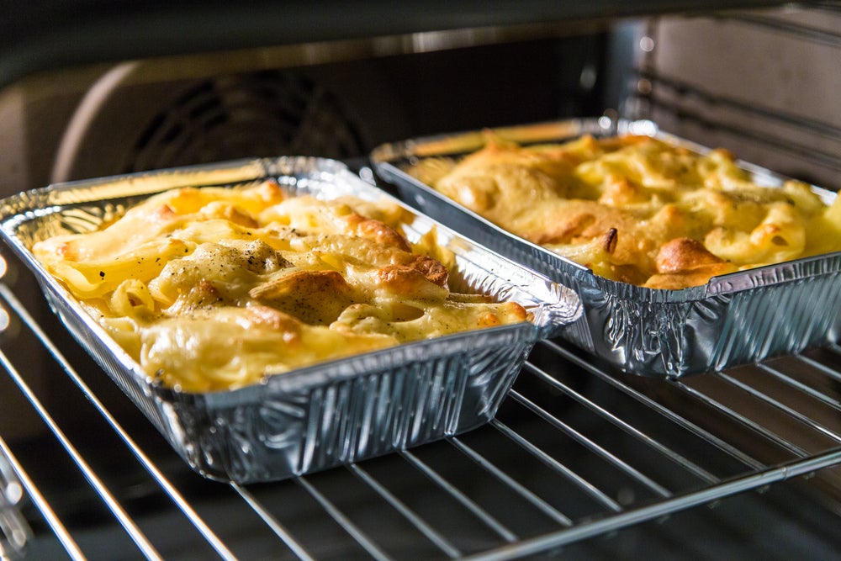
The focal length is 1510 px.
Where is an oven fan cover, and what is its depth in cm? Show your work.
Pixel: (213, 123)
Endpoints: (64, 135), (397, 120)
Size in pixels = sqrt((397 - 64)^2 + (135 - 120)^2) = 333 px
True size ≈ 19.0 cm
Distance from the camera = focal length * true size / size in pixels = 1510 * 19.0 / 333 = 86.2 cm
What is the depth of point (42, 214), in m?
0.757
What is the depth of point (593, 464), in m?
0.637
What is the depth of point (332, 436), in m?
0.607
